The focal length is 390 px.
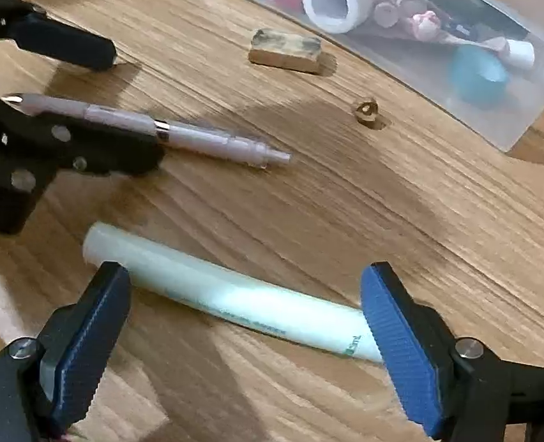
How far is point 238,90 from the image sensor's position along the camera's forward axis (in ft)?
0.620

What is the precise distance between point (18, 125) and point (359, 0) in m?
0.181

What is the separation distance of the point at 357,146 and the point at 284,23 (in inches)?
4.26

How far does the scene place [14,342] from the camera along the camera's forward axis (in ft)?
0.229

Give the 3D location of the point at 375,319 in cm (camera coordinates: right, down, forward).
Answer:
(2.9, 2.8, 10.6)

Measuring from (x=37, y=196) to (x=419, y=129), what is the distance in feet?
0.580

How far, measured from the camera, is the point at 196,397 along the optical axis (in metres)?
0.114

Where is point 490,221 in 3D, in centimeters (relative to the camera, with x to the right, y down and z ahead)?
(10.3, 0.3, 16.6)

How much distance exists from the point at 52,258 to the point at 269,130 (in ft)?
0.356

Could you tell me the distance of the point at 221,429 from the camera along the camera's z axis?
110 millimetres

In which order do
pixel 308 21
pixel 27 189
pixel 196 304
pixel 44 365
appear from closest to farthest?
pixel 44 365, pixel 27 189, pixel 196 304, pixel 308 21

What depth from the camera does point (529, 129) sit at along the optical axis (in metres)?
0.209

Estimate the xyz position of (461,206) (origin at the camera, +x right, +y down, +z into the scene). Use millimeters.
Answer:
(88, -5, 169)

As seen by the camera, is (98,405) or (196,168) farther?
(196,168)

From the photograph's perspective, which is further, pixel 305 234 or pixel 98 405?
pixel 305 234

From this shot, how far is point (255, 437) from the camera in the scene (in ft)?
0.362

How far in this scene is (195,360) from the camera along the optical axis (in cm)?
12.1

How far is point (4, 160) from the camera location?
8.7cm

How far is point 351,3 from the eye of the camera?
0.193m

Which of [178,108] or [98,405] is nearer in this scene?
[98,405]

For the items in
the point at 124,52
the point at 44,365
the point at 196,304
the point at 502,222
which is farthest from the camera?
the point at 124,52

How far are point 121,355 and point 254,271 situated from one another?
0.180 feet

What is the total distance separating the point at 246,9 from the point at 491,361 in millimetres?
244
